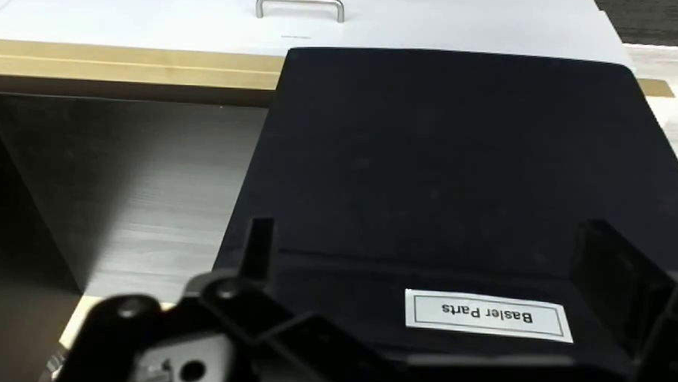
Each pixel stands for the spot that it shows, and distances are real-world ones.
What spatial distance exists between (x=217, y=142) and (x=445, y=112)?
0.29 m

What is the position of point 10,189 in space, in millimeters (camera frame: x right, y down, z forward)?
(-418, -2, 688)

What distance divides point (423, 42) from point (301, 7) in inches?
6.56

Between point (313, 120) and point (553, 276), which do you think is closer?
point (553, 276)

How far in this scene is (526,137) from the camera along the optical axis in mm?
439

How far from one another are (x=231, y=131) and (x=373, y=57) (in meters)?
0.19

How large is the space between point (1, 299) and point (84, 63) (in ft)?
1.06

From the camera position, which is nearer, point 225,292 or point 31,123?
point 225,292

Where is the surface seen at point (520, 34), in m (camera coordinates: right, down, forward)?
(0.220, -0.189, 0.670)

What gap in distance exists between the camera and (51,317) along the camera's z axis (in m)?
0.81

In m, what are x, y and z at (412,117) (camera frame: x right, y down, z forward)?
(0.060, -0.060, 0.453)

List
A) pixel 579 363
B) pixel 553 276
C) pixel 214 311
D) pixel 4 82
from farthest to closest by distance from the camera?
1. pixel 4 82
2. pixel 553 276
3. pixel 579 363
4. pixel 214 311

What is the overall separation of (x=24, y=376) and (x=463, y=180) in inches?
26.80

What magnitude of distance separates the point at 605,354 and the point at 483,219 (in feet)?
0.35

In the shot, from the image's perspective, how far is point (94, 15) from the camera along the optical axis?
27.10 inches

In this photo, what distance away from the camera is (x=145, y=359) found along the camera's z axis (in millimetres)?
96

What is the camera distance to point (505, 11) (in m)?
0.72

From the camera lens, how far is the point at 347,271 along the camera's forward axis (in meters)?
0.33

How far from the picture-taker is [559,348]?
30.1 cm

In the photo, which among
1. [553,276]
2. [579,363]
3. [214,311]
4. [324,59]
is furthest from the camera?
[324,59]

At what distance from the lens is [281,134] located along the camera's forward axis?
431 millimetres

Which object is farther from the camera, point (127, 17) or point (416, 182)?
point (127, 17)

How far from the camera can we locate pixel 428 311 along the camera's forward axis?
1.030 feet
